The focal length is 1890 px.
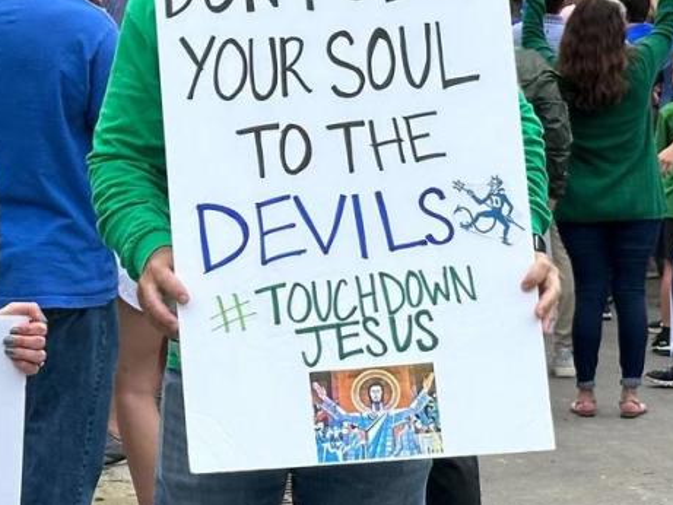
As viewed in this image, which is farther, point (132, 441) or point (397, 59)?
point (132, 441)

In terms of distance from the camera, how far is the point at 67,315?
4.55 meters

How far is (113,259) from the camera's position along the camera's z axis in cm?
465

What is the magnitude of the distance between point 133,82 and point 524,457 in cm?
466

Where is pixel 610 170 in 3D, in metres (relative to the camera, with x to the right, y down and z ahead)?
(1.20, -0.36, 8.31)

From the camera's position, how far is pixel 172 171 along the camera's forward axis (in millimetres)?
3023

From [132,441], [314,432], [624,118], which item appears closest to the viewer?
[314,432]

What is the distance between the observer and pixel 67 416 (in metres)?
4.56

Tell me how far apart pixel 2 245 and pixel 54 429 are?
461 millimetres

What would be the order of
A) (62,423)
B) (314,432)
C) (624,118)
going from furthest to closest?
(624,118)
(62,423)
(314,432)

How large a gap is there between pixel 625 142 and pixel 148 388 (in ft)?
11.1

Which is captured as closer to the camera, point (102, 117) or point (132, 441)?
point (102, 117)

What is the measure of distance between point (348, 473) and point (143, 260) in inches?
19.8

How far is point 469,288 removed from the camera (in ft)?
10.2

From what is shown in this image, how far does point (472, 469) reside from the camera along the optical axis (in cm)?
498

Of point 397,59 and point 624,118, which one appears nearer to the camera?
point 397,59

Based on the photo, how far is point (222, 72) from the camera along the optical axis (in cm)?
306

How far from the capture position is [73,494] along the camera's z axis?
462 cm

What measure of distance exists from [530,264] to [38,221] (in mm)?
1756

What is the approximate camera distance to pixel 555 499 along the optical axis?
22.5 ft

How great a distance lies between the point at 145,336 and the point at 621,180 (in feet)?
10.7

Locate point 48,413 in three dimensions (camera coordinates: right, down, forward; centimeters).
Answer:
(-69, 39, 455)

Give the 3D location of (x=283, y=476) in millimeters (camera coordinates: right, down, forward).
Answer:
(-91, 385, 3261)
